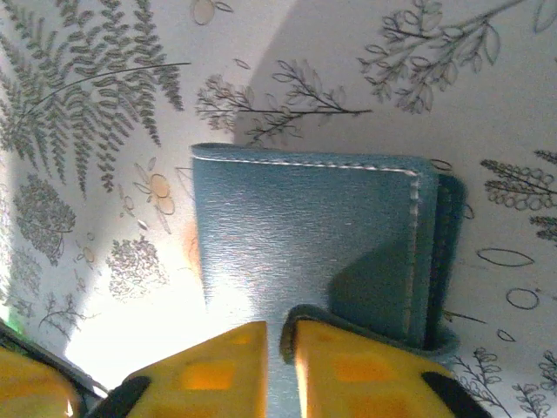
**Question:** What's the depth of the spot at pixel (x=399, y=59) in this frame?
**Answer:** 3.2 inches

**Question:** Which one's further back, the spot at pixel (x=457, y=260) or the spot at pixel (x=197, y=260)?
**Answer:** The spot at pixel (x=197, y=260)

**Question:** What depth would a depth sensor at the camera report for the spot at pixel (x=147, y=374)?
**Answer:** 2.6 inches

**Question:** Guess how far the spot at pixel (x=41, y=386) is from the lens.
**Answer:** 3.5 inches

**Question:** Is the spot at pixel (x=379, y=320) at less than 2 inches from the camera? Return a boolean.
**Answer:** False

